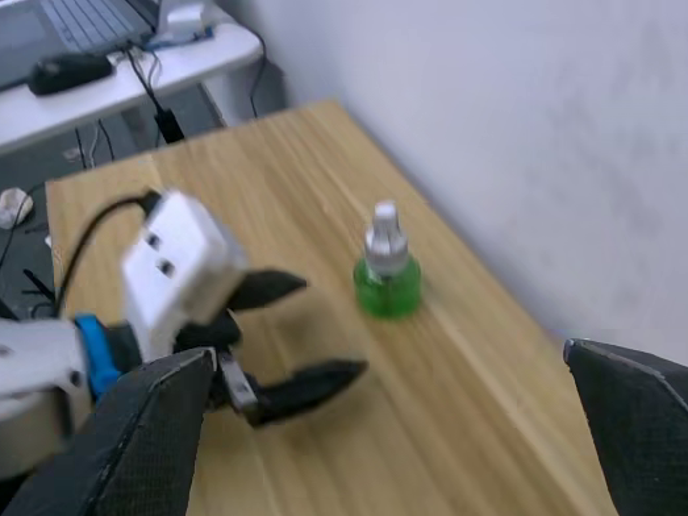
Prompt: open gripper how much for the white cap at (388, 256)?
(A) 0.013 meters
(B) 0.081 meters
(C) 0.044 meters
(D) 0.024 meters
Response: D

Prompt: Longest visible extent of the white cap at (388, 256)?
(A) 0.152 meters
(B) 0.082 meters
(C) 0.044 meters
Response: C

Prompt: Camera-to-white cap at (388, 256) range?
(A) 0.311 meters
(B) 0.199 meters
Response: A

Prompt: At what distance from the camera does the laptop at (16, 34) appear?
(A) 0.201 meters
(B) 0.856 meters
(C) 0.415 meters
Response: B

